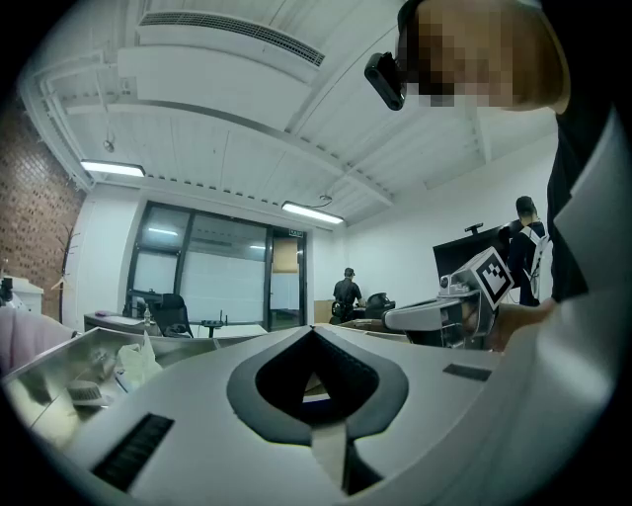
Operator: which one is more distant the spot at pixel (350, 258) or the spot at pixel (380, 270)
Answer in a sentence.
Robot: Of the spot at pixel (350, 258) and the spot at pixel (380, 270), the camera is farther from the spot at pixel (350, 258).
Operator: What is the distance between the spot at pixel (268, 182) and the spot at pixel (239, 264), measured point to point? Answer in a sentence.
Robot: The actual distance between the spot at pixel (268, 182) and the spot at pixel (239, 264) is close to 1.71 meters.
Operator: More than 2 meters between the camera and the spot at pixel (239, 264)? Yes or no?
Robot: Yes.
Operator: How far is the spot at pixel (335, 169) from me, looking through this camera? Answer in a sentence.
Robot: The distance from the camera to the spot at pixel (335, 169) comes out to 1.96 meters.
